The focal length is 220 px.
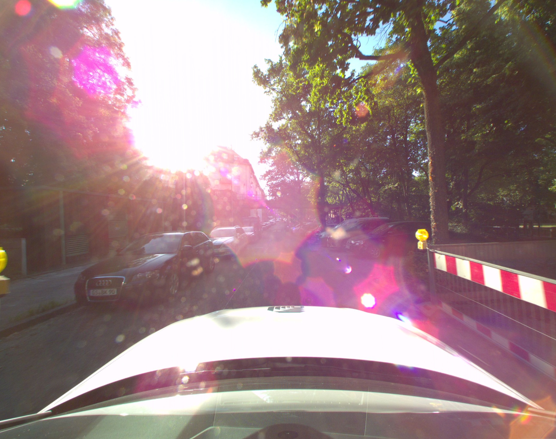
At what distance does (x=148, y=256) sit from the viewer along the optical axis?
193 inches

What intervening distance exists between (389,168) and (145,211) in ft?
57.2

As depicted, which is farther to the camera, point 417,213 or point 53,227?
point 417,213

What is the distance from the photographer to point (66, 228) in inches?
337

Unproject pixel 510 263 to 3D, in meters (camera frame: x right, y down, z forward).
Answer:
(6.90, 1.29, 6.47)

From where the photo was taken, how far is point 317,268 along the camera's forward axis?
7517 mm

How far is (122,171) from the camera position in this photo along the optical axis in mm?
24769

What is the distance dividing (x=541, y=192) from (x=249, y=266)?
194 feet

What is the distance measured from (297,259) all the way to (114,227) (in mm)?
9036

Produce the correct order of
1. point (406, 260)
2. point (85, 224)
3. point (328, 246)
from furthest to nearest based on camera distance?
point (328, 246)
point (85, 224)
point (406, 260)

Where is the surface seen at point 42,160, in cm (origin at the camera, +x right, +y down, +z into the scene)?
(-1580, -394, 1548)

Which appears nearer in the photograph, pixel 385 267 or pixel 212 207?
pixel 385 267

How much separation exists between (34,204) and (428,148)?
38.8 ft

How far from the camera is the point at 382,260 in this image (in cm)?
853

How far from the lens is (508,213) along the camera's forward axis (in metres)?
12.0

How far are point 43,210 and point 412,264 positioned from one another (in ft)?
37.0

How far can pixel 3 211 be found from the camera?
7778mm

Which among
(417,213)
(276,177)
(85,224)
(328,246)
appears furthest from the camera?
(276,177)

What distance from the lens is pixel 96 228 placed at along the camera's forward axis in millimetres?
9876

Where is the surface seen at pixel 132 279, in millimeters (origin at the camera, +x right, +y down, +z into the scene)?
(-2715, 1118, 4262)

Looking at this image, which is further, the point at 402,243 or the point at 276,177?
the point at 276,177

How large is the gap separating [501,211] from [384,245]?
945 centimetres

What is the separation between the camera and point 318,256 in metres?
10.4
